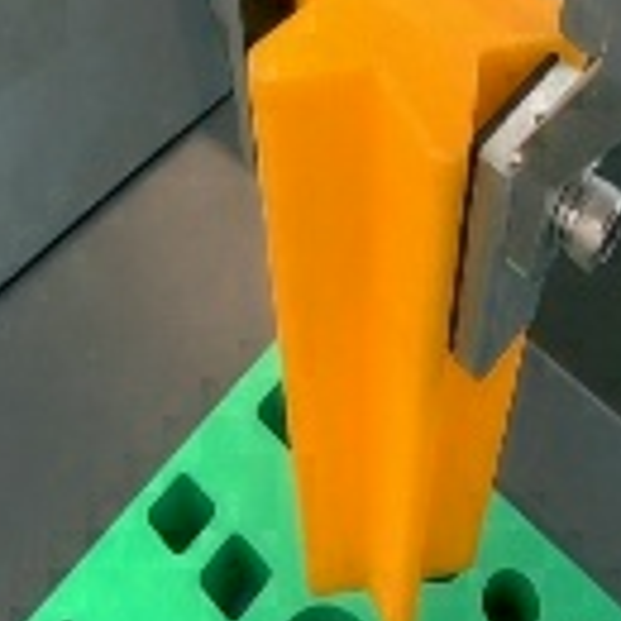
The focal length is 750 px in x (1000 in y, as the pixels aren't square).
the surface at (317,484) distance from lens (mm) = 184
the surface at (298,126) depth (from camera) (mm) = 122
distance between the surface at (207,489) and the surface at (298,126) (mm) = 275
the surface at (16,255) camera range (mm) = 521
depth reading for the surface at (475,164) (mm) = 110
